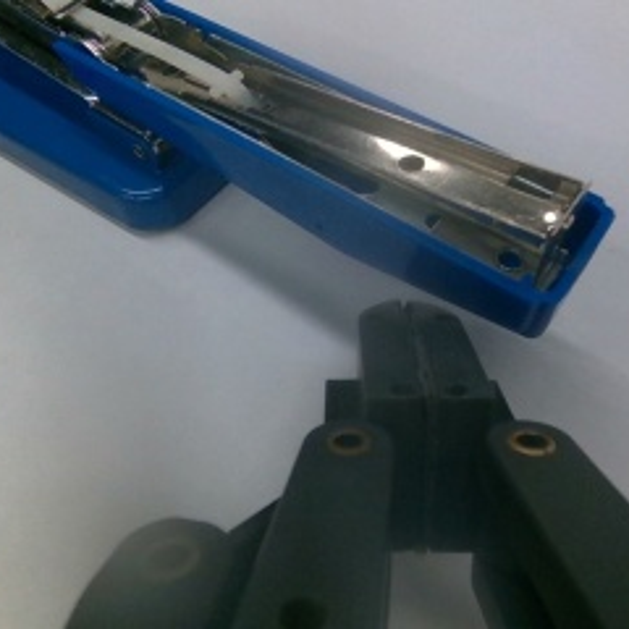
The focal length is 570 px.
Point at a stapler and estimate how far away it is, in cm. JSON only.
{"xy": [231, 134], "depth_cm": 10.4}
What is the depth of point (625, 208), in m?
0.136
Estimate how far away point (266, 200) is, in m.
0.112
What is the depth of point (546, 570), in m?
0.053
